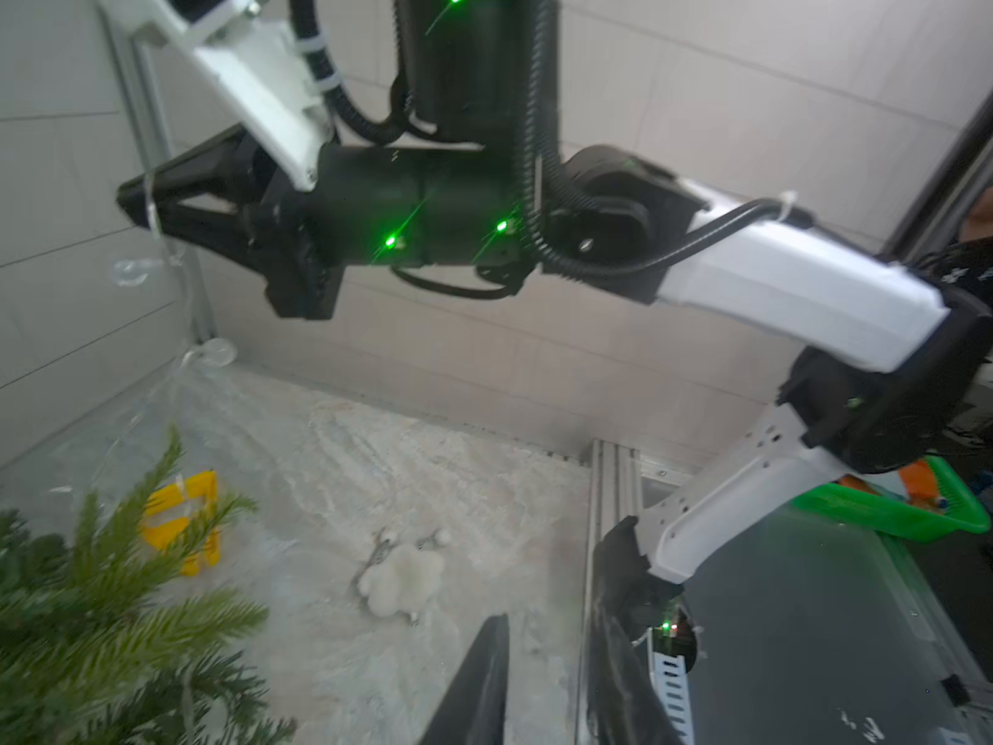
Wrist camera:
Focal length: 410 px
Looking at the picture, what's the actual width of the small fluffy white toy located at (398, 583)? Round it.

7 cm

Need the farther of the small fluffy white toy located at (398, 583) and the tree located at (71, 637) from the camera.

The small fluffy white toy

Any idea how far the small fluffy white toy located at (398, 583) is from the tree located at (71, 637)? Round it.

33 cm

